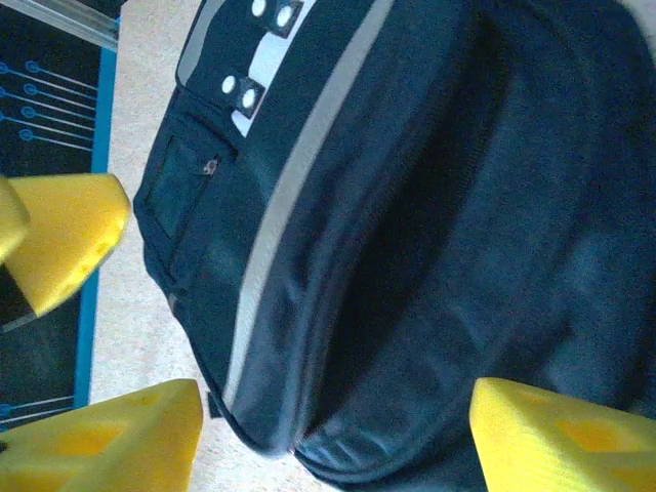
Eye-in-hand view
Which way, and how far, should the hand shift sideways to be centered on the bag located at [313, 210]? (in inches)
left by 0.4

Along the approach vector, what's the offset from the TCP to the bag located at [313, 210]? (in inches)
3.8

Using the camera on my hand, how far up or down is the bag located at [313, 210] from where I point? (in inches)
up by 0.4

